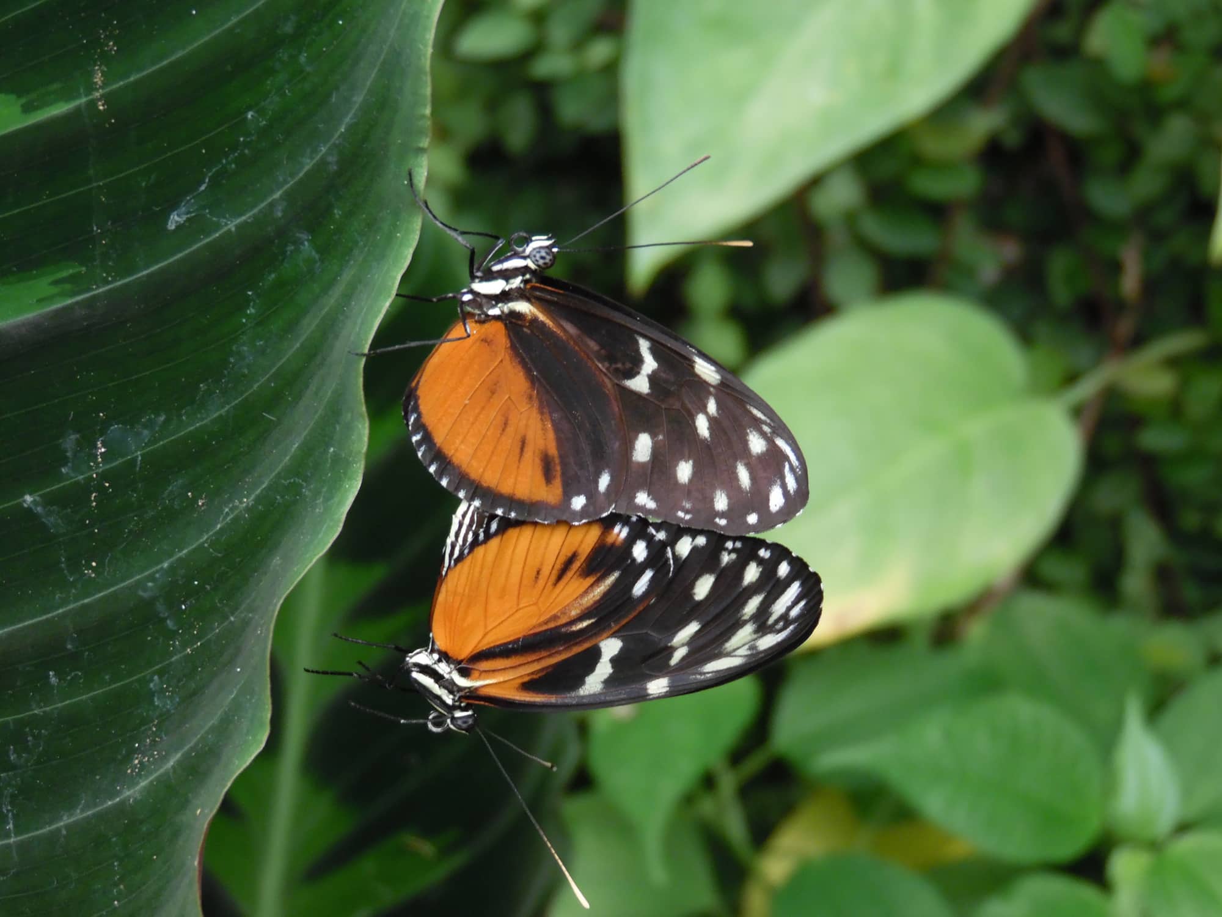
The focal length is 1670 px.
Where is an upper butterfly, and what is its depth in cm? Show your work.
Pixel: (590, 411)
Opposite edges: (436, 348), (806, 495)
Apparent size = √((806 - 436)² + (495 - 348)²) = 398 px
Real size ≈ 4.5 cm
Depth = focal length · real size / apparent size = 1670 · 4.5 / 398 = 18.9 cm
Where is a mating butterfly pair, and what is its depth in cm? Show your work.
Pixel: (566, 496)
Opposite edges: (413, 191), (584, 900)
Apparent size = √((584 - 413)² + (900 - 191)²) = 729 px
Real size ≈ 8.1 cm
Depth = focal length · real size / apparent size = 1670 · 8.1 / 729 = 18.6 cm
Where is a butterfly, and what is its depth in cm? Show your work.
Pixel: (596, 620)
Opposite edges: (314, 671), (820, 583)
Apparent size = √((820 - 314)² + (671 - 583)²) = 514 px
Real size ≈ 5.6 cm
Depth = focal length · real size / apparent size = 1670 · 5.6 / 514 = 18.2 cm
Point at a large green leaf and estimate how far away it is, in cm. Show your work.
Pixel: (915, 455)
Opposite edges: (908, 293), (925, 611)
Apparent size = √((925 - 908)² + (611 - 293)²) = 318 px
Real size ≈ 5.6 cm
Depth = focal length · real size / apparent size = 1670 · 5.6 / 318 = 29.4 cm
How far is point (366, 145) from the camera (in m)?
0.15
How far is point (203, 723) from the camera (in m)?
0.15
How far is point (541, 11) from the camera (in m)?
0.36
